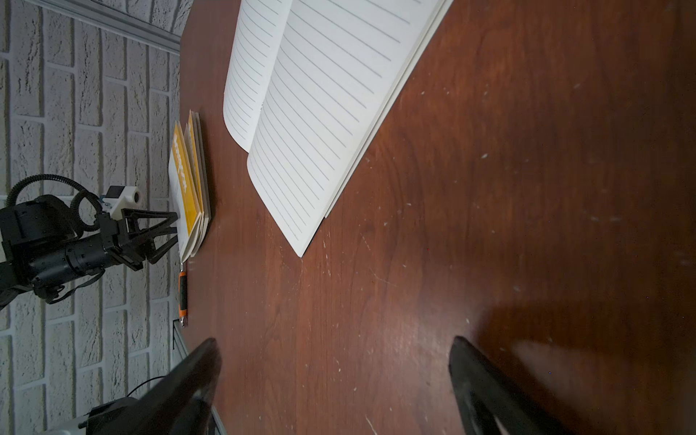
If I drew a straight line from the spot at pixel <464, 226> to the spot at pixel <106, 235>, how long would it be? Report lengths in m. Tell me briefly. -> About 0.528 metres, straight-line.
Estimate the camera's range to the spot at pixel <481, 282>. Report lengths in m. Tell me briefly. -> 0.095 metres from the camera.
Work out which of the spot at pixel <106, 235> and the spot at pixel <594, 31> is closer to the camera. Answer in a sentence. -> The spot at pixel <594, 31> is closer to the camera.
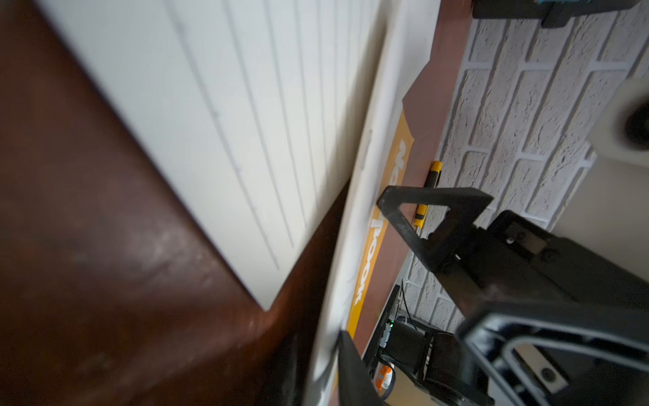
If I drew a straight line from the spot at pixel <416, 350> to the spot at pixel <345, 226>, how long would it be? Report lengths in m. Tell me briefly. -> About 0.363 metres, straight-line.
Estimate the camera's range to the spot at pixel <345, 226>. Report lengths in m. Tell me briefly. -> 0.084 metres from the camera.
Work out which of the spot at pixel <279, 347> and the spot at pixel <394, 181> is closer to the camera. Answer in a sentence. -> The spot at pixel <279, 347> is closer to the camera.
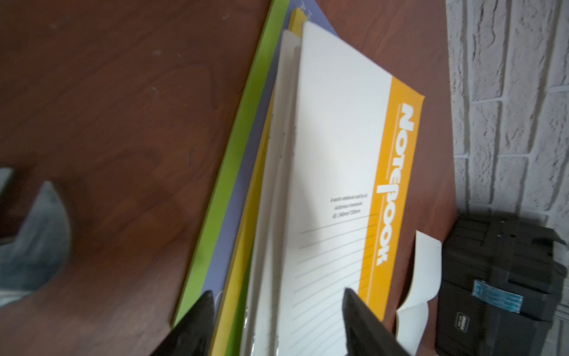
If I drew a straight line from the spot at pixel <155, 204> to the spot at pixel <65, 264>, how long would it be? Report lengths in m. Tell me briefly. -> About 0.037 metres, straight-line.
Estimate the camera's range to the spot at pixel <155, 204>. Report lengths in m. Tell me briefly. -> 0.097 metres from the camera.
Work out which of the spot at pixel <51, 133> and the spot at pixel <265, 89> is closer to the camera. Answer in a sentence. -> The spot at pixel <51, 133> is closer to the camera.
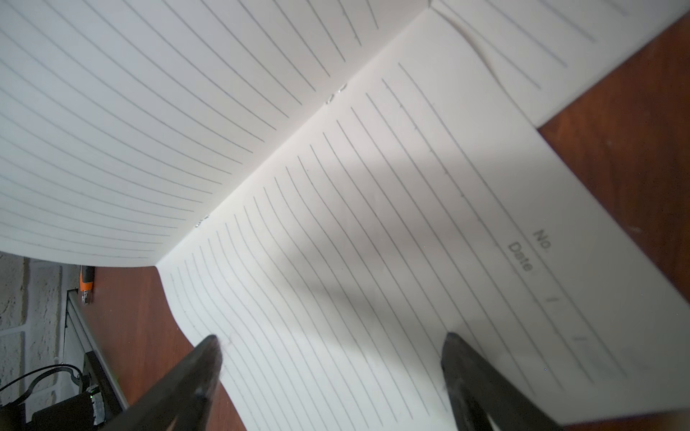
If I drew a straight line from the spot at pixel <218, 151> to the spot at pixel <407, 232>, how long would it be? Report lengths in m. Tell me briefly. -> About 0.102 metres, straight-line.
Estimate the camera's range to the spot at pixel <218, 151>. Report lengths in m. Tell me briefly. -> 0.126 metres from the camera.
